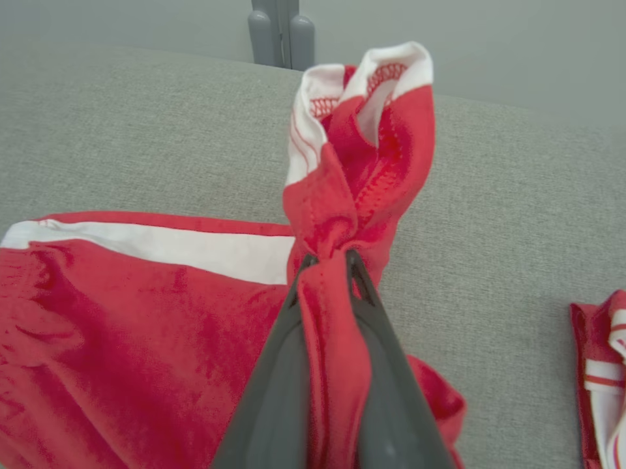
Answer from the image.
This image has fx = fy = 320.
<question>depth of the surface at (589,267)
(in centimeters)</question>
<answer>That's 21.8 centimeters.</answer>
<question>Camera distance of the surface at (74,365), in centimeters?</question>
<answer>About 13.8 centimeters from the camera.</answer>
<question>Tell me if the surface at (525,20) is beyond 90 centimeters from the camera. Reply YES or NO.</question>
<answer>NO.</answer>
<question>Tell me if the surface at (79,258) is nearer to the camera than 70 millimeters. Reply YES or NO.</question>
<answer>NO.</answer>
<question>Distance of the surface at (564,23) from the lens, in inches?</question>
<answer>Roughly 17.1 inches from the viewpoint.</answer>
